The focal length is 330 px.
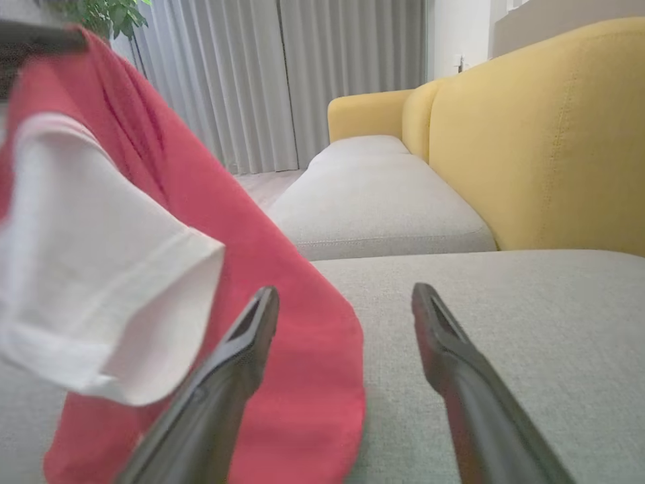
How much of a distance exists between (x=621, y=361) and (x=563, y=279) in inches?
5.56

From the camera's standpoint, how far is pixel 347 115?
2.889 meters

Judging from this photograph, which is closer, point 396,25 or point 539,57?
point 539,57

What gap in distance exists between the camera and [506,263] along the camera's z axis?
41.8 cm

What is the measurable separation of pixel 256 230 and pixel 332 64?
3.791 meters

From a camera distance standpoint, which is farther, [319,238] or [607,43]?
[319,238]

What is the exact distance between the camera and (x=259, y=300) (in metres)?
0.102

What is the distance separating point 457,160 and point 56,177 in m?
1.056

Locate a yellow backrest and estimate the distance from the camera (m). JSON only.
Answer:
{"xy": [582, 135], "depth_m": 0.499}

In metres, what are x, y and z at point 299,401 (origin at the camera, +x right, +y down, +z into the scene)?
(-0.014, 0.095, 0.192)

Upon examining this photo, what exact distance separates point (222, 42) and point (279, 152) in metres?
1.194

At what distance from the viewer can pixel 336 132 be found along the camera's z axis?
2961 mm

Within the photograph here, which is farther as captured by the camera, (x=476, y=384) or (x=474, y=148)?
(x=474, y=148)

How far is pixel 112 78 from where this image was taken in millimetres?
201

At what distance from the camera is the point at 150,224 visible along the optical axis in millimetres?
174

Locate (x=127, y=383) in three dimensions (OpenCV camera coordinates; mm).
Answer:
(-90, 66, 152)

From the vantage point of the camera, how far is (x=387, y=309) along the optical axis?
1.090ft

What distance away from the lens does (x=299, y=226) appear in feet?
2.428
